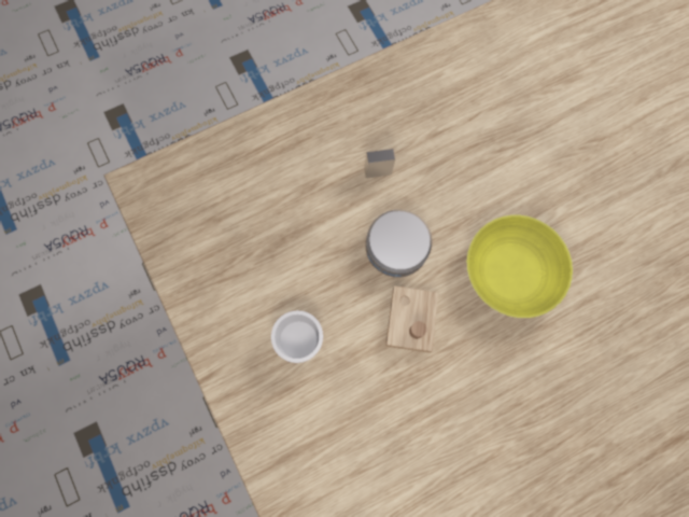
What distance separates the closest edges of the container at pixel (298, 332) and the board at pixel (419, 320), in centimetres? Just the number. 8
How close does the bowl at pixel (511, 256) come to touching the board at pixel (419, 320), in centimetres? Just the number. 4
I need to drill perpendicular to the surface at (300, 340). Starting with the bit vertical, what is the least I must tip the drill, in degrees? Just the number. 0
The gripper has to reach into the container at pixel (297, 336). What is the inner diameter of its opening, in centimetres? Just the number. 5
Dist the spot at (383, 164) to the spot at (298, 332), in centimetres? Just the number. 24
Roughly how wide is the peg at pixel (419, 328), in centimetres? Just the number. 2
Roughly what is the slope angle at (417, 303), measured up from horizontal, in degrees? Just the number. 0
